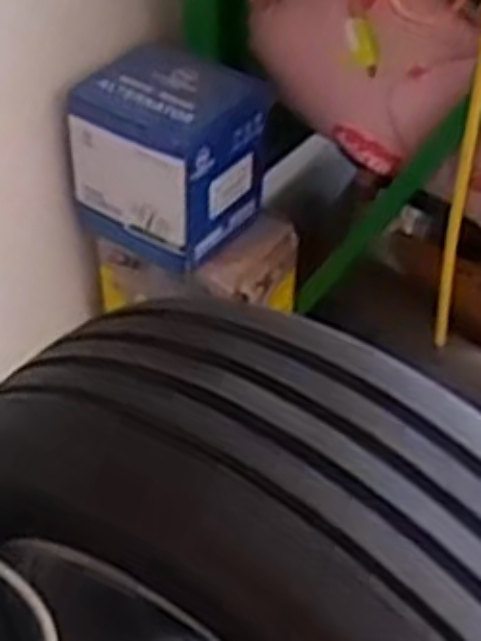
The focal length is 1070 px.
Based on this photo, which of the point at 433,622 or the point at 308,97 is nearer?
the point at 433,622

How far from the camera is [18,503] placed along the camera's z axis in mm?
700

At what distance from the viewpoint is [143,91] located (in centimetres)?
116.3

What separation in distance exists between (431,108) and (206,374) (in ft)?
2.01

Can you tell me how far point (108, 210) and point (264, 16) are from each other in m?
0.30

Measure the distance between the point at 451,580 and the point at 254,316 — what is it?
0.727 feet

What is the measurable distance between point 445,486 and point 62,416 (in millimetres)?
243

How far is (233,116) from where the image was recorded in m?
1.17

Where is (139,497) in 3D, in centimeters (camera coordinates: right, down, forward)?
(-6.0, 10.5, 63.9)

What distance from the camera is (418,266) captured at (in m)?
1.58

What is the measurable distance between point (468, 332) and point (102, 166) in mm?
561

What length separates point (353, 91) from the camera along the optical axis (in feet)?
3.79

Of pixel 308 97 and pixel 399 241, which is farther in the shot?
pixel 399 241

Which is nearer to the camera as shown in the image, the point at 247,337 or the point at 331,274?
the point at 247,337

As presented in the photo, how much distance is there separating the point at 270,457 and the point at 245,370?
0.07 meters

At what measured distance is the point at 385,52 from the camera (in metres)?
1.11

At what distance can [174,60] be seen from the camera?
1.21 m

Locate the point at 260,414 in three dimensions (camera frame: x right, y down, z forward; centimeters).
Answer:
(1.2, 5.7, 65.6)

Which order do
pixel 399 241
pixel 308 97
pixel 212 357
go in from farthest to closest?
pixel 399 241, pixel 308 97, pixel 212 357

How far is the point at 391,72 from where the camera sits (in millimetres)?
1129

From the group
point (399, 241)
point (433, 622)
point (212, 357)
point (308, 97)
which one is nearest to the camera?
point (433, 622)

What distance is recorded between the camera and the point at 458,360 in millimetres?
1461

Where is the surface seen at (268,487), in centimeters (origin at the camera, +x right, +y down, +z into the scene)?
(1.5, 9.6, 61.9)
